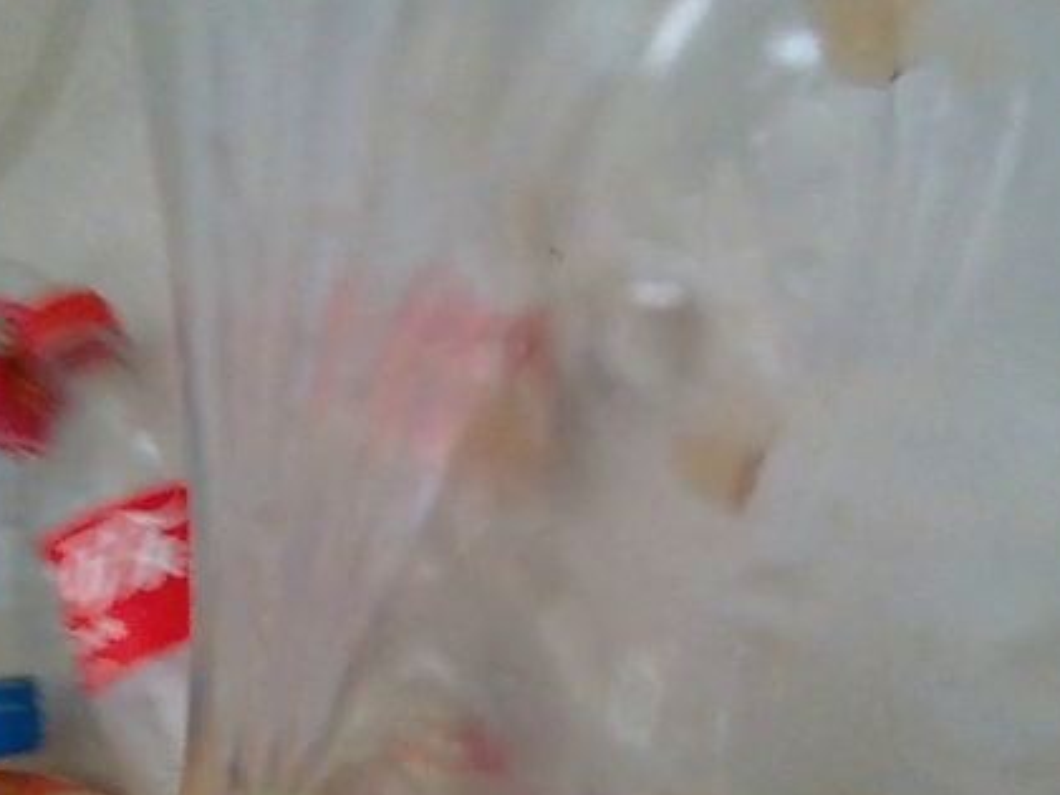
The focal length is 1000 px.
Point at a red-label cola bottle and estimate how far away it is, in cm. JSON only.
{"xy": [117, 528], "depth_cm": 26.6}
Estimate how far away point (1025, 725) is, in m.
0.230
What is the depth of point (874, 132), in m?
0.263
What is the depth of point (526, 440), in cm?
27.8
